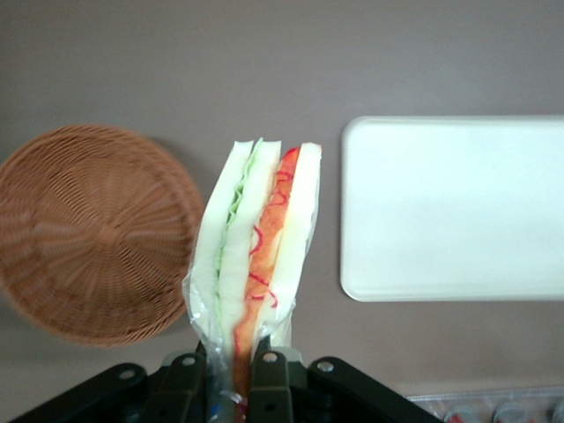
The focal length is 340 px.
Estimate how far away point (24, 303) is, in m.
0.451
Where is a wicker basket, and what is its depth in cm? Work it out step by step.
Location: (100, 209)
Edge pixels: (101, 126), (101, 345)
Size in pixels = 345 - 126 = 219 px
True size ≈ 28.9 cm
Depth = focal length × true size / size in pixels = 340 × 28.9 / 219 = 44.9 cm
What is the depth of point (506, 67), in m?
0.476
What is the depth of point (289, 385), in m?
0.104
